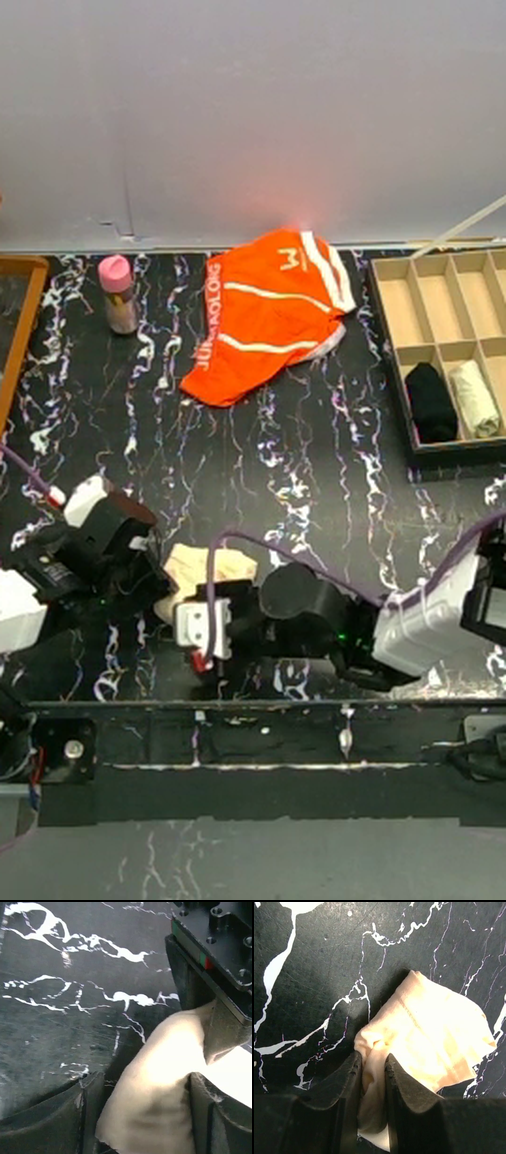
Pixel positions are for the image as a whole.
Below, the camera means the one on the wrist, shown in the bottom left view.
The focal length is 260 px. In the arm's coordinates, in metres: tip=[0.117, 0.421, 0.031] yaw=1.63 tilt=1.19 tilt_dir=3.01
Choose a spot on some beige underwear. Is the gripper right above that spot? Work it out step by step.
Beige underwear: pixel (155, 1097)
Spot straight below the gripper: (144, 1076)
Error right in the picture ≈ -0.003 m
Error up in the picture ≈ -0.014 m
Picture right, in the arm's axes = (cos(yaw), sin(yaw)) = (cos(1.63), sin(1.63)) = (-0.059, 0.998)
Picture up, in the arm's axes = (-sin(yaw), cos(yaw)) = (-0.998, -0.059)
Move = error right × picture right + error up × picture up = -0.003 × (-0.059, 0.998) + (-0.014) × (-0.998, -0.059) = (0.014, -0.002) m
New position = tip + move = (0.117, 0.421) + (0.014, -0.002) = (0.131, 0.419) m
Length of the move = √(0.014² + (-0.002)²) = 0.014 m
Lined up (within 0.02 m)? 0.014 < 0.02, so yes
